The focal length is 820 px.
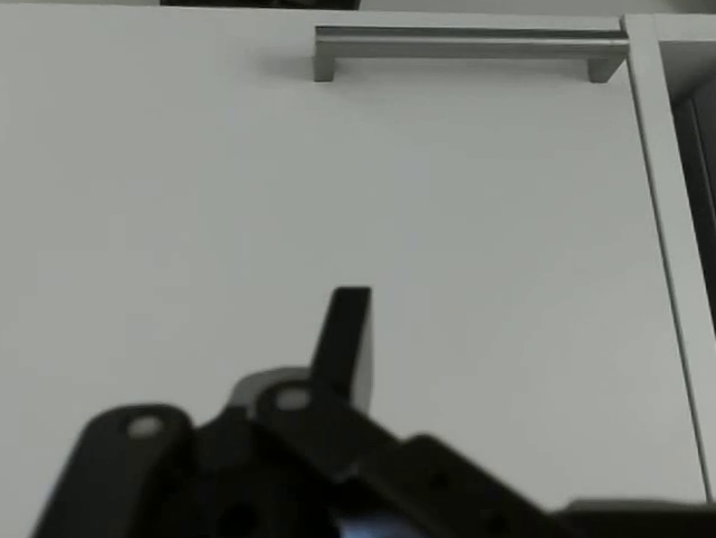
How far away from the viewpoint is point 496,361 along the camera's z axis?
427 mm

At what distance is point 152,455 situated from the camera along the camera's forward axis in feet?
0.341

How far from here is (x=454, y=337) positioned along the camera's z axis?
0.429 meters

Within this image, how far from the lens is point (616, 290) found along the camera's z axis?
1.462 ft

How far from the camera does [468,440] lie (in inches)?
16.30

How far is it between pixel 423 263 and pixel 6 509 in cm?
22.6

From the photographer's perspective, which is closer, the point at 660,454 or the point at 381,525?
the point at 381,525

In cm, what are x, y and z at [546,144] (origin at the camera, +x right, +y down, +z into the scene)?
(11.0, -7.2, 46.6)

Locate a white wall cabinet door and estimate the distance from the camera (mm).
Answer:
(251,214), 435 mm

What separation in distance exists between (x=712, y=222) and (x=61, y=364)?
1.233 ft

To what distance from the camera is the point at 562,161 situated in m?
0.464

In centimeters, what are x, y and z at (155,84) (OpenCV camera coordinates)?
(-10.8, -10.0, 45.1)

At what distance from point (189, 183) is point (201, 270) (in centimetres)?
4.7

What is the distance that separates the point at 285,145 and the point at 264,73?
0.046m

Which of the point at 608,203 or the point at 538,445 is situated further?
the point at 608,203

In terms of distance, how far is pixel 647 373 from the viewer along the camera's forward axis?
435 millimetres

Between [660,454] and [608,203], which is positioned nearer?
[660,454]

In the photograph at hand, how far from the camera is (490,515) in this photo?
8.5cm

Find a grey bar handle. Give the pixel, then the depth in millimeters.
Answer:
[470, 44], 455 millimeters
